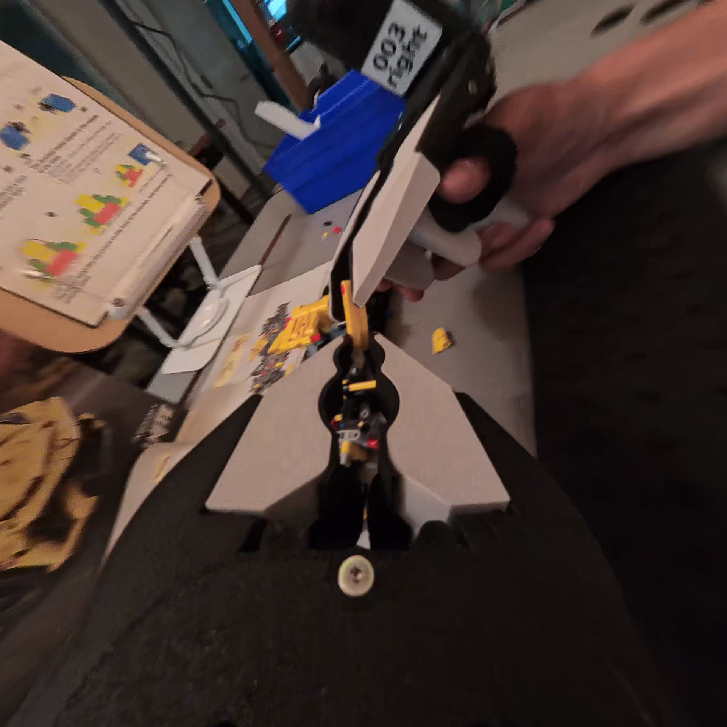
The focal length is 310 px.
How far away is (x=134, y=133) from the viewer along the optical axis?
433 millimetres

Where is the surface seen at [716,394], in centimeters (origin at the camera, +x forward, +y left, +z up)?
(12.2, -14.2, -1.3)

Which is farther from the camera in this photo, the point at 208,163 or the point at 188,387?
the point at 208,163

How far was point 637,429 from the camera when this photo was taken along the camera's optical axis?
0.13 metres

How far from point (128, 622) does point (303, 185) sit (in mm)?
575

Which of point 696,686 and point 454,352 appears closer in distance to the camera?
point 696,686

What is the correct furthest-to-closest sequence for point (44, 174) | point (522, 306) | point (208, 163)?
point (208, 163)
point (44, 174)
point (522, 306)

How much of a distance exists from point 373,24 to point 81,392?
0.42 metres

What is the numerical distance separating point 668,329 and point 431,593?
17.2 centimetres

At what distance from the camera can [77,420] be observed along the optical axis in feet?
1.08

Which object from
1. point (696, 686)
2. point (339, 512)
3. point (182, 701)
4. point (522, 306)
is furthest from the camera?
point (522, 306)

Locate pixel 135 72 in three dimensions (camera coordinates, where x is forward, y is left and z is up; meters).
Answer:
(3.418, 2.556, 3.256)

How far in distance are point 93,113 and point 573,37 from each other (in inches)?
24.99

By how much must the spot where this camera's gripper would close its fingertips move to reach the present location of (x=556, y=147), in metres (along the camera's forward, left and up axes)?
(0.014, -0.106, 0.104)

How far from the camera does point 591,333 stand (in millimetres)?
165

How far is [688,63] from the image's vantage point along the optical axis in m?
0.17

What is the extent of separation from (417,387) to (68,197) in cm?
51.7

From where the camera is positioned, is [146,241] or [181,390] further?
[181,390]

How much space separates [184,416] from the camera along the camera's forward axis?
0.42 metres

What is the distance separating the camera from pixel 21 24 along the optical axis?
9.108 feet

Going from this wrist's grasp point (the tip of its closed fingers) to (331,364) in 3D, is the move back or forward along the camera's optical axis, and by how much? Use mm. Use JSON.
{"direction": "back", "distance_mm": 43}

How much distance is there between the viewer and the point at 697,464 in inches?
4.55

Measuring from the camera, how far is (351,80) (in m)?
0.53

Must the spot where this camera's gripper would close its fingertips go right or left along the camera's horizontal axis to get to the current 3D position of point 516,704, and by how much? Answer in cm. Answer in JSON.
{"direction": "right", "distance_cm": 1.9}

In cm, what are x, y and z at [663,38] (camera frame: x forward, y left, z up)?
(16.6, -16.3, 17.7)

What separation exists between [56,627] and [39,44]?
4970 mm

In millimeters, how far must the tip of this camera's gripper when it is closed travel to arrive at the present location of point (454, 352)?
107
